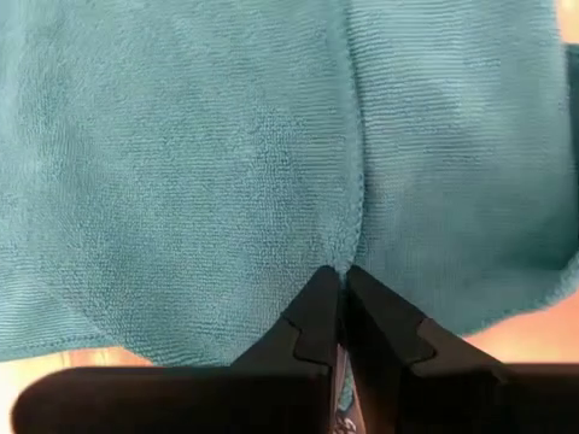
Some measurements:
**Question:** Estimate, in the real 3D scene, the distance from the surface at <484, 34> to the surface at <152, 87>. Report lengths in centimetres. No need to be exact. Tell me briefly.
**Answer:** Around 10 cm, point to point.

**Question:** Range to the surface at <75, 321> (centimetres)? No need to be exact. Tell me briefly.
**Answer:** Around 14 cm.

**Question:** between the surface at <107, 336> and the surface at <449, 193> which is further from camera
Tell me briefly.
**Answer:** Farther: the surface at <107, 336>

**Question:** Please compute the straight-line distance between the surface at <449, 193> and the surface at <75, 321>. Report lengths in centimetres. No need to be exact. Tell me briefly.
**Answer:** About 13 cm, straight-line.

